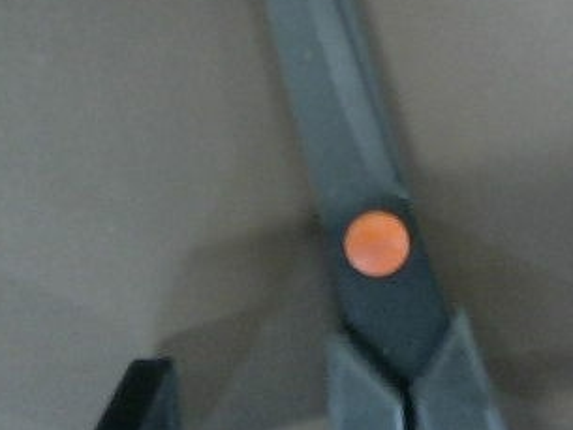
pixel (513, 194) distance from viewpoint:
0.14 m
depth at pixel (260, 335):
0.15 m
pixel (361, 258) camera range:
0.14 m
